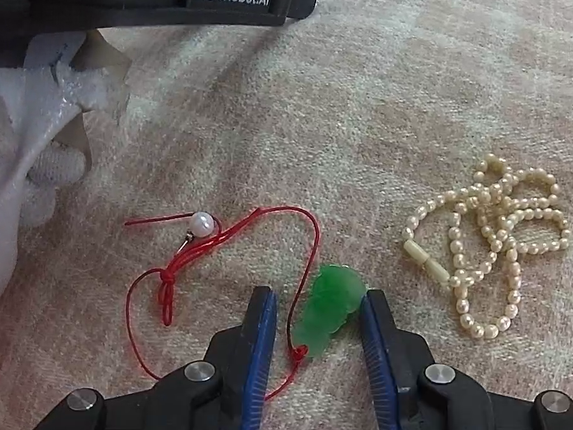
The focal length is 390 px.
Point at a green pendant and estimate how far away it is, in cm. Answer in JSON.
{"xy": [331, 310], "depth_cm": 11.5}
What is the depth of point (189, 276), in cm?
12.8
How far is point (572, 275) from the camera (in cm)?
11.3
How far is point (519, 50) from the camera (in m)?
0.159
